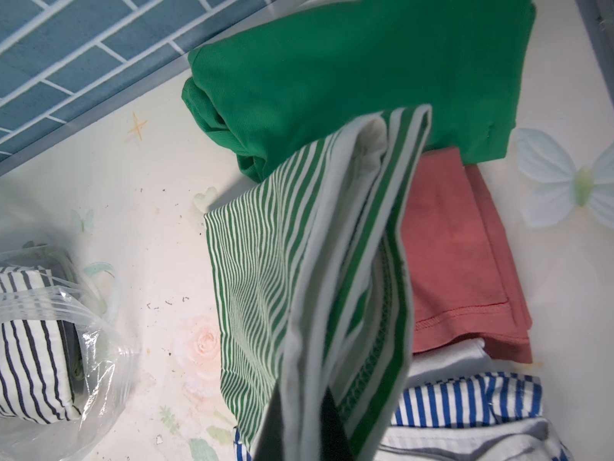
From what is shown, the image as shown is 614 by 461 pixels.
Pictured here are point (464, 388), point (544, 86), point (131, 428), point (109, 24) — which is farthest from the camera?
point (131, 428)

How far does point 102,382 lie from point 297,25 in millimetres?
472

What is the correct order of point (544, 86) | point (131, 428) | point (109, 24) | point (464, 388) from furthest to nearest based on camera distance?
point (131, 428) > point (109, 24) > point (544, 86) > point (464, 388)

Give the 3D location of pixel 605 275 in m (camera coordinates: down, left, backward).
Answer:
(0.036, -0.255, -0.226)

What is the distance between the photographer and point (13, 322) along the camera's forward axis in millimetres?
304

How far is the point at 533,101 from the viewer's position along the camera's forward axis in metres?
0.240

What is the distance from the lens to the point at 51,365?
30.9cm

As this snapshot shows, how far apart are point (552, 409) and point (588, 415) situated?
0.026 m

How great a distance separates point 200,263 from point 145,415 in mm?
202

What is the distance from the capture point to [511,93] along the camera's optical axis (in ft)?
0.699

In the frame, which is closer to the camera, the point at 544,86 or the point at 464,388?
the point at 464,388

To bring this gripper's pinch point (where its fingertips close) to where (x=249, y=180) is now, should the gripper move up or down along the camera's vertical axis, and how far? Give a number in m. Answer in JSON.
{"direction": "up", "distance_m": 0.105}

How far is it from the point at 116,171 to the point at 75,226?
3.90 inches

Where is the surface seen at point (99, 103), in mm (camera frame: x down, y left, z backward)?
(-169, 298, -366)

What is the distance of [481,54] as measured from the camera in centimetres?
22.1

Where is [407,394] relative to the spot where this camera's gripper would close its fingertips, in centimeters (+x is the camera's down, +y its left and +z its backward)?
(8.1, -8.9, -13.2)

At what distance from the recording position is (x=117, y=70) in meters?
0.324

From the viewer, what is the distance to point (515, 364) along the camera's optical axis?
234mm

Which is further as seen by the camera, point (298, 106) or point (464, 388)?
point (298, 106)

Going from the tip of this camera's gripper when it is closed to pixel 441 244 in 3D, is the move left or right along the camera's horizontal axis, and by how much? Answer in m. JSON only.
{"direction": "right", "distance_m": 0.118}

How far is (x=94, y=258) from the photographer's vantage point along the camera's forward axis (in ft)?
1.127

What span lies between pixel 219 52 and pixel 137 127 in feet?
0.480

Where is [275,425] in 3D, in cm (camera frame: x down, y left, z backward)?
(4.8, 0.8, -6.8)

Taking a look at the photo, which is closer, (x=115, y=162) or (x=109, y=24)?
(x=109, y=24)

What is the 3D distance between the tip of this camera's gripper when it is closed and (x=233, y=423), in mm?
269

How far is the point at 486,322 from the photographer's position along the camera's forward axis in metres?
0.221

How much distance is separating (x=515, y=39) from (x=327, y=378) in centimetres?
27.6
